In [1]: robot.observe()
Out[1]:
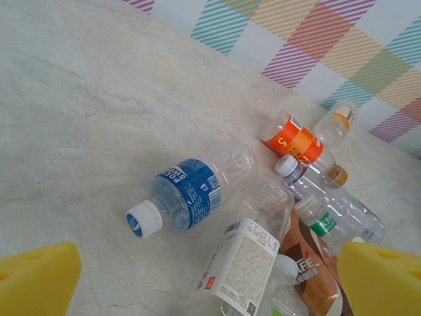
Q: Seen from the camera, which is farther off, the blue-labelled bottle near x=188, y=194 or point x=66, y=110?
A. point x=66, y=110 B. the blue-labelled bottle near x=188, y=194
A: A
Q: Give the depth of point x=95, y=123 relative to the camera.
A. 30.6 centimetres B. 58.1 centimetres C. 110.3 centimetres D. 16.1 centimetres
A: A
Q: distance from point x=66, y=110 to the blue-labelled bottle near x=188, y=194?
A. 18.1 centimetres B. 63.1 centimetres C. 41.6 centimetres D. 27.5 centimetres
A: A
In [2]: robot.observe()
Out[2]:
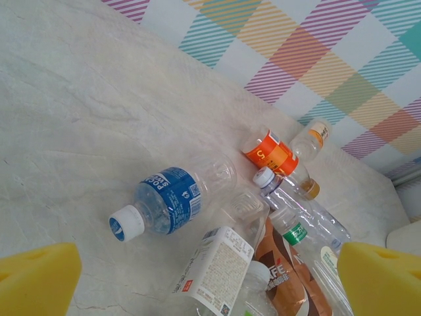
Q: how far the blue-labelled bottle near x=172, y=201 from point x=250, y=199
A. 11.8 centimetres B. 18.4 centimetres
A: B
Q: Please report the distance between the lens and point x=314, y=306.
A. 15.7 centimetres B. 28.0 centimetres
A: B
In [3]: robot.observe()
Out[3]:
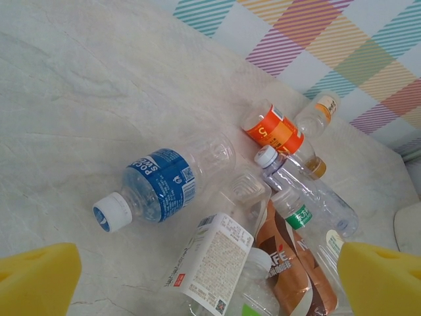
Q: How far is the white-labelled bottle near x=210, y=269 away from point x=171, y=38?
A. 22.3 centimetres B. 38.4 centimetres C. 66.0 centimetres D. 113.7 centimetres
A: B
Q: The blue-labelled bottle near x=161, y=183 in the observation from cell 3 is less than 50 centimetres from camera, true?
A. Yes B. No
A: A
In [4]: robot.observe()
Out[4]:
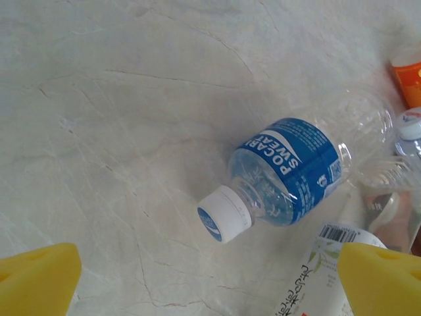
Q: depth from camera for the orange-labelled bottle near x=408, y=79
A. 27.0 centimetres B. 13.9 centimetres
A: A
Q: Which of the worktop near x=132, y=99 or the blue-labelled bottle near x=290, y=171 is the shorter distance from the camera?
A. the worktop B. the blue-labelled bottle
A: B
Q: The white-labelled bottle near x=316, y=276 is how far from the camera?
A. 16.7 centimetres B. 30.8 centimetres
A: A
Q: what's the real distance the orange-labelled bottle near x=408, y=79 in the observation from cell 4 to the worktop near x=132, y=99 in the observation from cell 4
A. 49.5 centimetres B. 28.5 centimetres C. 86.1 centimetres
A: B
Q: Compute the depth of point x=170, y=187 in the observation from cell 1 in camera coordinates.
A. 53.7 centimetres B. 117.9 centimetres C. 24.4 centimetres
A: C
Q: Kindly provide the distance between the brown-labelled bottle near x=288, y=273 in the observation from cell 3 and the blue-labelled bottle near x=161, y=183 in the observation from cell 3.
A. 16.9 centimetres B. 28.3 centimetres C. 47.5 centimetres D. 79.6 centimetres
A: A
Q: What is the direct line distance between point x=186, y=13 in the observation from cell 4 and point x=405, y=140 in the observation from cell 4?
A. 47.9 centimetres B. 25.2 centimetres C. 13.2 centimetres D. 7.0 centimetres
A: B
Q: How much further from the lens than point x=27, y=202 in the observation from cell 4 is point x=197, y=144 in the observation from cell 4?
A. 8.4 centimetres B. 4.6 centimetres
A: B
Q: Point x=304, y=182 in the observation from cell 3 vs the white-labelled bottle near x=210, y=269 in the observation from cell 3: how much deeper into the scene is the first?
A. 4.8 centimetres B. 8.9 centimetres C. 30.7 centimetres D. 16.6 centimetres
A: D
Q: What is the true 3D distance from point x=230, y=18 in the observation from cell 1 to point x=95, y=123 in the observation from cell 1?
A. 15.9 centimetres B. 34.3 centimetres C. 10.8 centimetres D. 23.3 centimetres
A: B
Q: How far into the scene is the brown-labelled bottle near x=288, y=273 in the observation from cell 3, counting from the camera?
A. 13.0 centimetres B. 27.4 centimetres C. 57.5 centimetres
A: B
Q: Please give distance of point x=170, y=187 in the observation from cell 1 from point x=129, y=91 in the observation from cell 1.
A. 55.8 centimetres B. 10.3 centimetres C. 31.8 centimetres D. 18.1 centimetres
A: D
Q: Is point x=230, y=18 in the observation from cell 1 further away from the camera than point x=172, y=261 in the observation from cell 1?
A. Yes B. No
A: A
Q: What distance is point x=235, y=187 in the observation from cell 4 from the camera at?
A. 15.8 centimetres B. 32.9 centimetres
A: A
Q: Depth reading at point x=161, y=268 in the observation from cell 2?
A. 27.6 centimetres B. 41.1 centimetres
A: A
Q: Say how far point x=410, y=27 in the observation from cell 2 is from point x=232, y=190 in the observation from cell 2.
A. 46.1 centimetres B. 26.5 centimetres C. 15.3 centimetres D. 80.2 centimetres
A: A
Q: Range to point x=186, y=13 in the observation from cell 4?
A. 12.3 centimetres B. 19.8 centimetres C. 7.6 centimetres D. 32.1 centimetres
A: B
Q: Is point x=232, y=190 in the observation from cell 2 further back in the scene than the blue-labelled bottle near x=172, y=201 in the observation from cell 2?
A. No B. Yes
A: B
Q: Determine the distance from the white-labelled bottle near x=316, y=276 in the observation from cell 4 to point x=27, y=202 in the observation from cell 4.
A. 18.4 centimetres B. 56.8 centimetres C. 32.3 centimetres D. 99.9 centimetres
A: A
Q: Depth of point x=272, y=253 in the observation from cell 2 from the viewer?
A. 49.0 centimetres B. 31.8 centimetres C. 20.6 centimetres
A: B
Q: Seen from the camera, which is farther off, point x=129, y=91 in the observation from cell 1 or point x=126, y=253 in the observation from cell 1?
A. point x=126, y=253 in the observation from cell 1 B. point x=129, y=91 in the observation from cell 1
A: B
